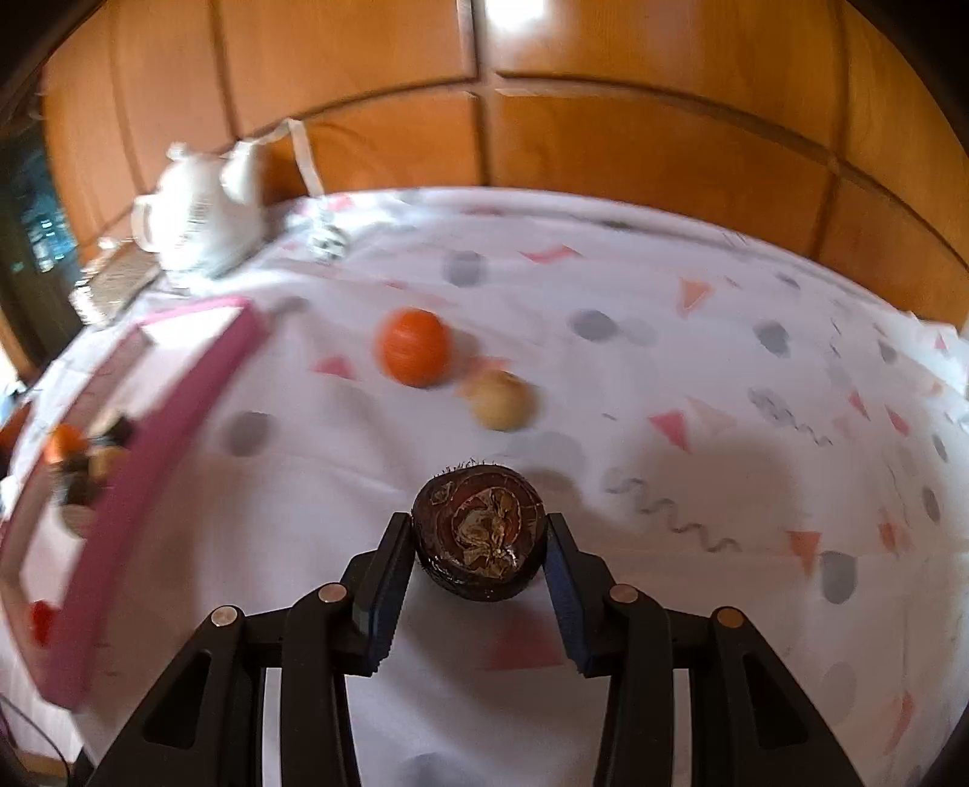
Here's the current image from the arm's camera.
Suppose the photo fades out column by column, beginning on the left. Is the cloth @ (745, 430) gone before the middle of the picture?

no

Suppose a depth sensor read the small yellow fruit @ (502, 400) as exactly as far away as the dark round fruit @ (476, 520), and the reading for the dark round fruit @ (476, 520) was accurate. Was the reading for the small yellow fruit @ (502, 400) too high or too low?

too low

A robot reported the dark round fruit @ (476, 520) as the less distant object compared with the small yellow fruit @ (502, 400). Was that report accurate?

yes

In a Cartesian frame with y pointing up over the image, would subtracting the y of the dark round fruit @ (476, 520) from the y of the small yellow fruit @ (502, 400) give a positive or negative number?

positive

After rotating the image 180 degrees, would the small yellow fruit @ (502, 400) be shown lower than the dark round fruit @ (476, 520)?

yes

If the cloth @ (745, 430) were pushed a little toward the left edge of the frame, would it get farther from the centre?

no

